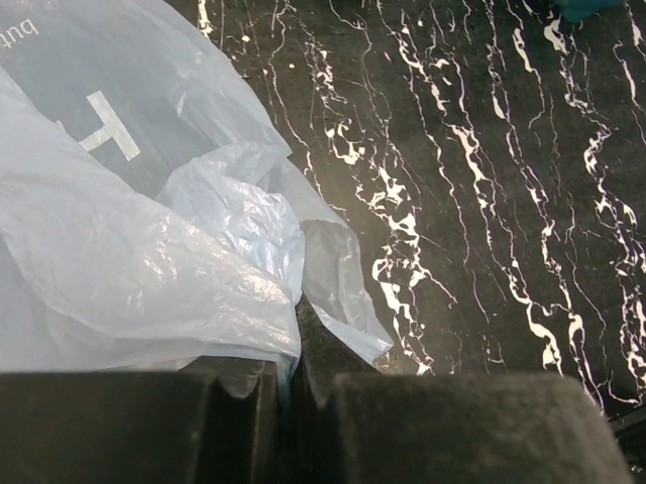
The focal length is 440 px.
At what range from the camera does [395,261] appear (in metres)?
0.411

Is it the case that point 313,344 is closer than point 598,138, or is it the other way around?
point 313,344

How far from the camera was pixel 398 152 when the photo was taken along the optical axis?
43.1 cm

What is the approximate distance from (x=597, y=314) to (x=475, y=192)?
18.5 cm

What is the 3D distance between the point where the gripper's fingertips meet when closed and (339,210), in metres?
0.261

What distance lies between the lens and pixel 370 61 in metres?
0.439

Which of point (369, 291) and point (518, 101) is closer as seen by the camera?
point (369, 291)

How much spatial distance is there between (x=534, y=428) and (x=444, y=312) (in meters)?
0.403

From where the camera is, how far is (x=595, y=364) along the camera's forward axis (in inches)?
18.21

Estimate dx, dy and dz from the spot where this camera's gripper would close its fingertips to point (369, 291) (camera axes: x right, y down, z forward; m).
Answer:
(0.055, 0.026, 0.250)

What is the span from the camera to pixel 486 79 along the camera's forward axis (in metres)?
0.479

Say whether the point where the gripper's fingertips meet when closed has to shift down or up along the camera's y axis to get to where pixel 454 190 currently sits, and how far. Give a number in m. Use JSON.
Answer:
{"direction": "up", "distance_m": 0.071}

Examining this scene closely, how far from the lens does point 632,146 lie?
52.8cm

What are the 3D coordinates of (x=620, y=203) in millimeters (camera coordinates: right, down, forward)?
(332, -43, 508)

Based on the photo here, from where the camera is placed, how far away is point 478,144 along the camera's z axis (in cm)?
46.2

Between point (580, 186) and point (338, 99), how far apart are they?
287mm

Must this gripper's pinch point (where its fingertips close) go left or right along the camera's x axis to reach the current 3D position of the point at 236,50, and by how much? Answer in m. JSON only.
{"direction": "left", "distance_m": 0.067}

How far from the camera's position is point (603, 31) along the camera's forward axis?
54.5 centimetres

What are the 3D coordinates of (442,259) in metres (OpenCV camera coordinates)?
(0.114, 0.017, 0.427)

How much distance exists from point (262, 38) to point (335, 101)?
0.294 ft

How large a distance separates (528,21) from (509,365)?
0.383 meters

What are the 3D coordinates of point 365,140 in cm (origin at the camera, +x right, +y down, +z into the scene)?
(4.0, -9.7, 42.3)

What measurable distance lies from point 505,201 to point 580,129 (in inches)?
5.59

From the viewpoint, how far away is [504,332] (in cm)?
43.5

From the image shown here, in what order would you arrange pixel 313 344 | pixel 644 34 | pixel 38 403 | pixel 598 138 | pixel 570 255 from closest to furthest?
1. pixel 38 403
2. pixel 313 344
3. pixel 570 255
4. pixel 598 138
5. pixel 644 34

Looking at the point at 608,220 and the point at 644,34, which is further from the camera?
the point at 644,34

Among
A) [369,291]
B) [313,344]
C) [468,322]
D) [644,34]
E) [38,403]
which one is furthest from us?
[644,34]
